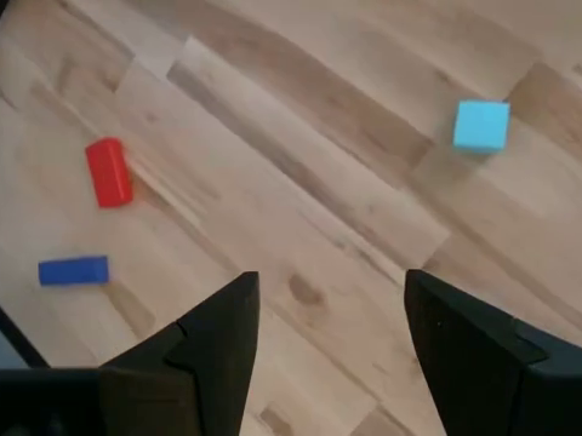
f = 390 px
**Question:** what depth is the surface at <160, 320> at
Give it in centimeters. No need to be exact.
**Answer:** 37 centimeters.

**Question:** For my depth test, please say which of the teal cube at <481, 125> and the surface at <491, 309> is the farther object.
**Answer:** The teal cube at <481, 125>.

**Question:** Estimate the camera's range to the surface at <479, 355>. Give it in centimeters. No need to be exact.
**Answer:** 7 centimeters.

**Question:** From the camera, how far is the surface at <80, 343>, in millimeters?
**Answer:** 400 millimeters.

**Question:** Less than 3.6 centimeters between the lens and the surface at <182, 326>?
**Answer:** Nope.

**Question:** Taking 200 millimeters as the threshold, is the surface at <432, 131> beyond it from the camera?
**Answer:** Yep.

